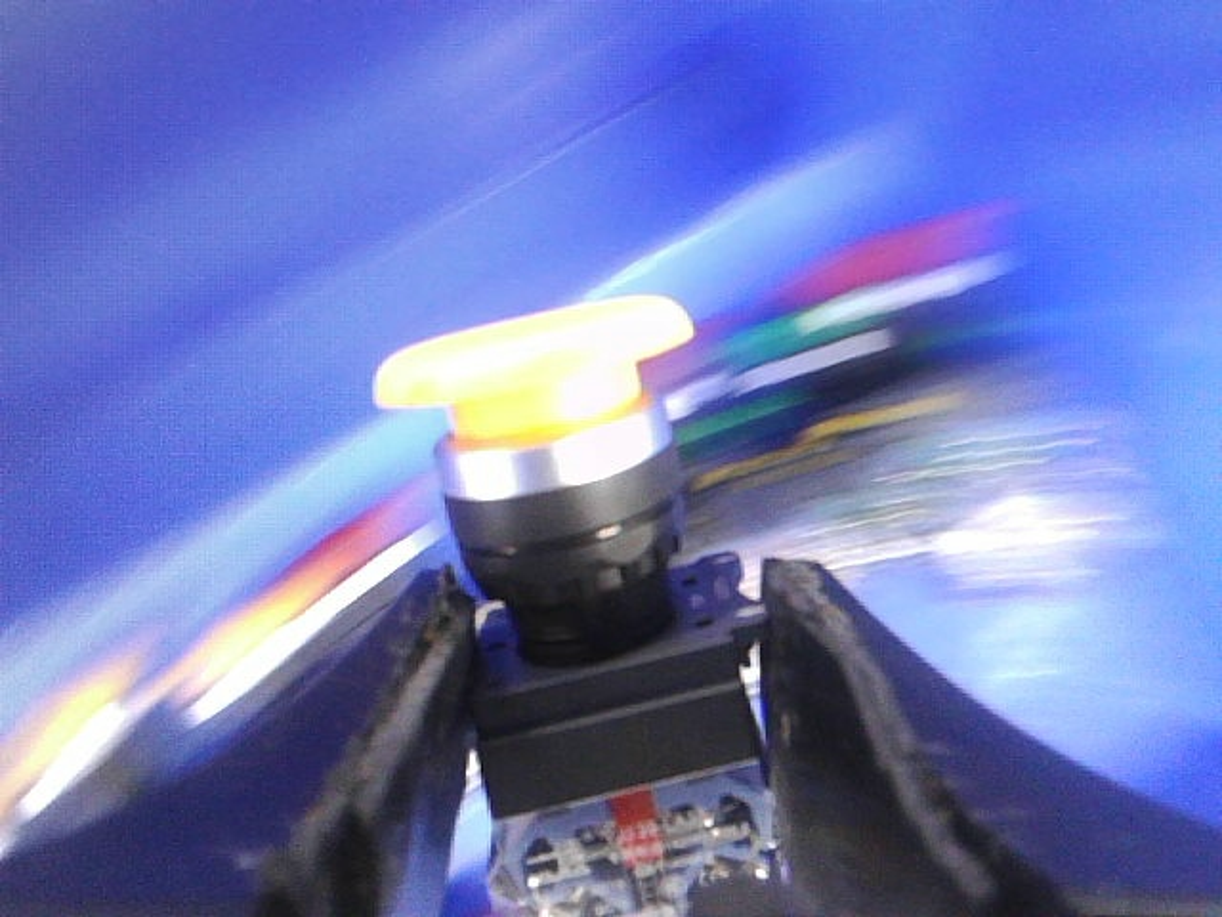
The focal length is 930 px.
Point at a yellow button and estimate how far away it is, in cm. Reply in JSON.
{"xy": [537, 377], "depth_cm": 9.6}
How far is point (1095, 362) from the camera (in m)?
0.243
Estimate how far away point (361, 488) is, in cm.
28.0
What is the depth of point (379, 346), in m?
0.286
